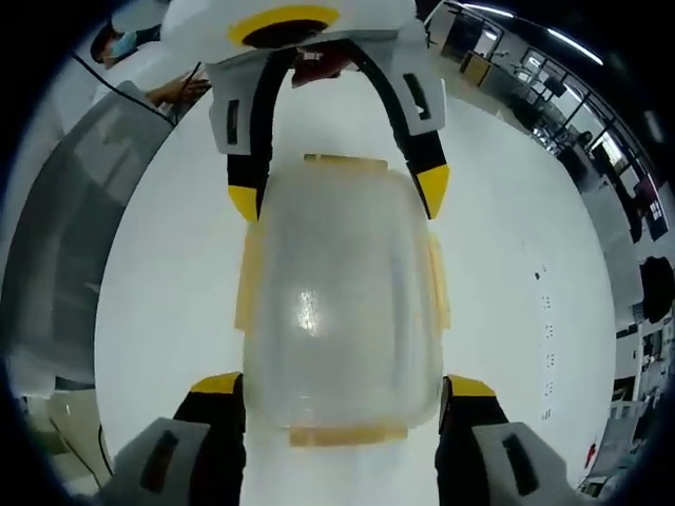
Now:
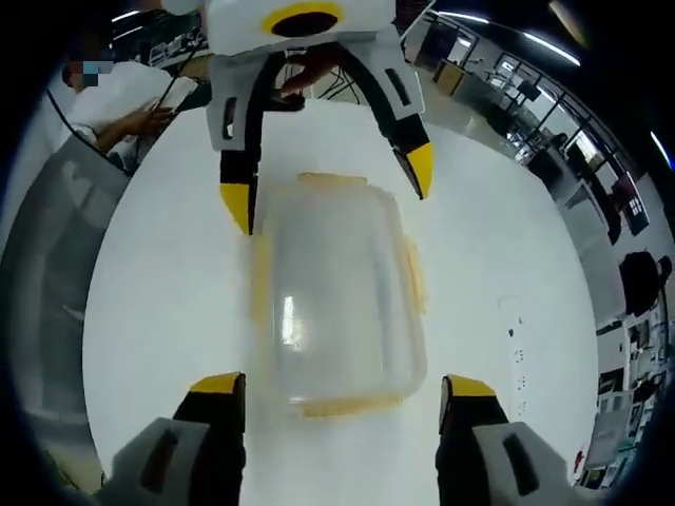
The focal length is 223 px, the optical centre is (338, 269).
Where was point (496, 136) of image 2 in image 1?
[524, 129]
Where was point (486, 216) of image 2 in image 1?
[509, 175]
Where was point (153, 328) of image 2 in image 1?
[193, 229]
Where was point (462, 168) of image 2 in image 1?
[486, 135]
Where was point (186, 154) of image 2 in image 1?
hidden
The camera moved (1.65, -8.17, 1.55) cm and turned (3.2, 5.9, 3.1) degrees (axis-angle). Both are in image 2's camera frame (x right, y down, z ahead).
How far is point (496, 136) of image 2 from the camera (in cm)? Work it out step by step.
Same point in image 1: (524, 129)
Lens distortion: too large to triangulate
Depth by eye ≈ 250.1 cm
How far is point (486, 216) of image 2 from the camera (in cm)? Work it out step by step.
Same point in image 1: (509, 175)
Lens distortion: too large to triangulate
Depth by eye ≈ 32.4 cm
